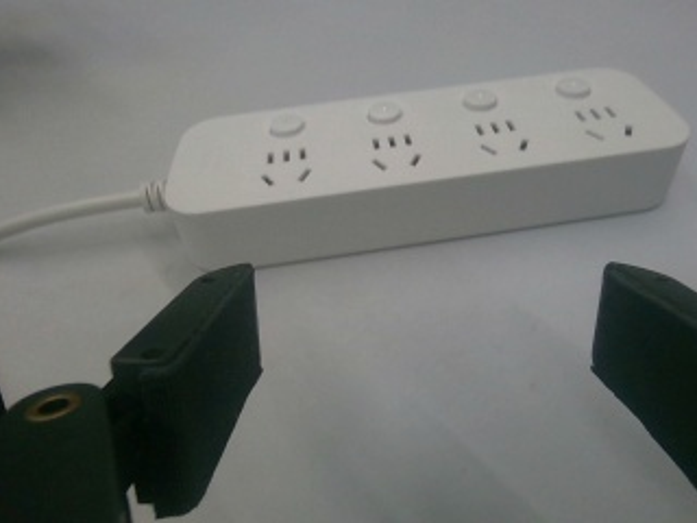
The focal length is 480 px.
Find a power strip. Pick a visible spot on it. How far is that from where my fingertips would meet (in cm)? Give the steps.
Where the fingertips would meet: at (411, 288), depth ≈ 11.2 cm
Power strip: at (334, 179), depth ≈ 17.4 cm
Forward = object depth - fingertip depth = 17.4 - 11.2 = 6.2 cm
Right of the fingertips ≈ -2.3 cm
Down from the fingertips ≈ -3.6 cm
Distance = √(forward² + right² + down²) = √(6.2² + (-2.3)² + (-3.6)²) = 7.5 cm
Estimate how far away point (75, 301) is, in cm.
18.4
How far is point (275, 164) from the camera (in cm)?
18.4
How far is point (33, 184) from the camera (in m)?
0.241
